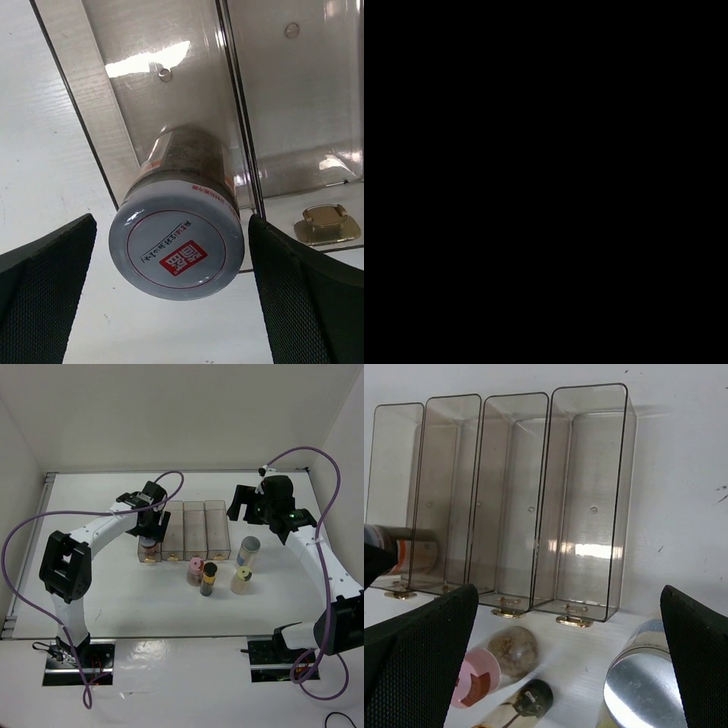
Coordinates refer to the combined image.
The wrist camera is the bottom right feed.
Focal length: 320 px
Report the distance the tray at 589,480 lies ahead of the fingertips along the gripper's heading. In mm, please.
The approach depth from the fingertips to the tray at 589,480 is about 214 millimeters.
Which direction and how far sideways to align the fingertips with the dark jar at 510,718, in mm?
Measured left/right from the fingertips, the dark jar at 510,718 sits 61 millimeters to the left.
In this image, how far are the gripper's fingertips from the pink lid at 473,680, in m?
The gap from the gripper tips to the pink lid at 473,680 is around 0.191 meters.
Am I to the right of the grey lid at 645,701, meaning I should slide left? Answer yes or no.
No
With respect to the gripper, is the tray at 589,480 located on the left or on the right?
To bring the tool in line with the tray at 589,480, nudge it right.
